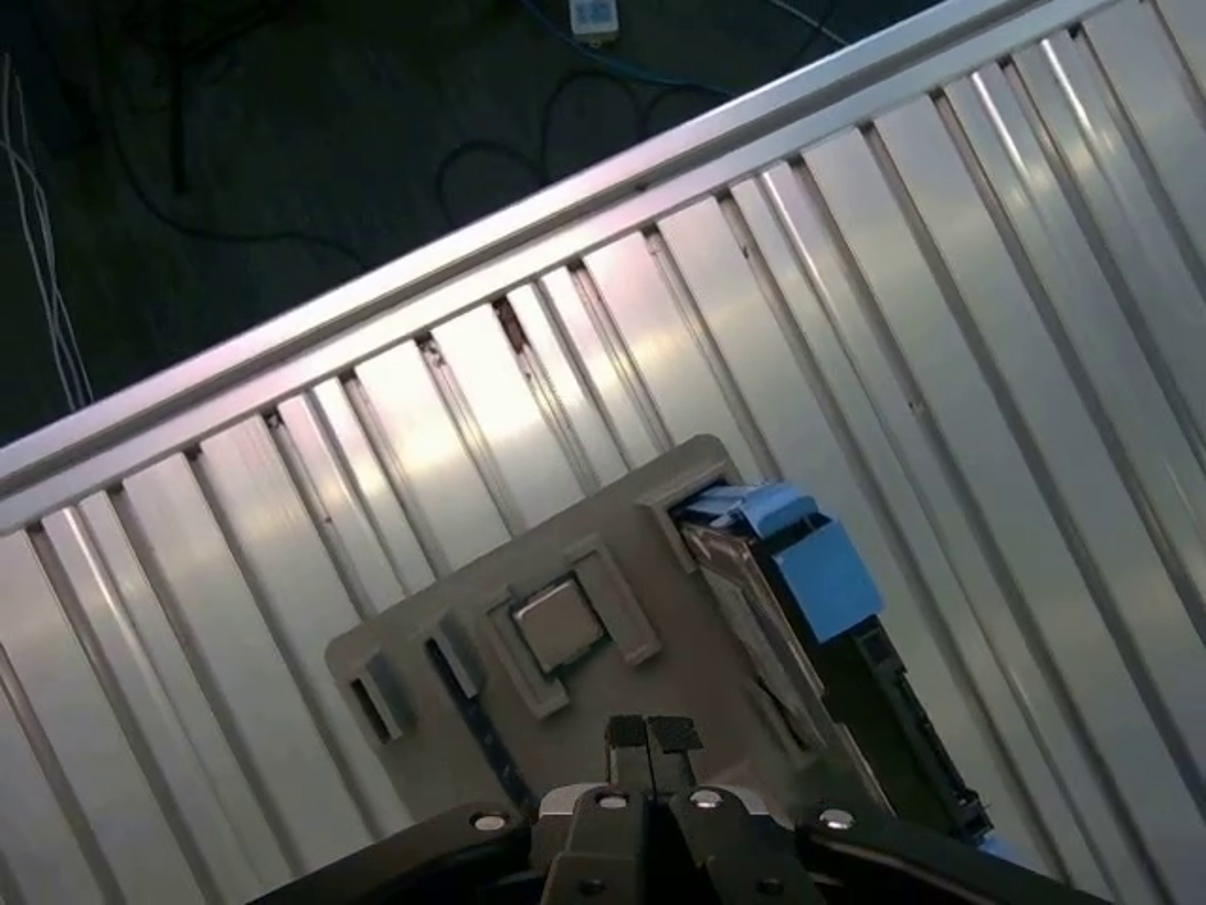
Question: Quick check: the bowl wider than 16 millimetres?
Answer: not visible

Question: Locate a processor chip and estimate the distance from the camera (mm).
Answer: column 551, row 628, 333 millimetres

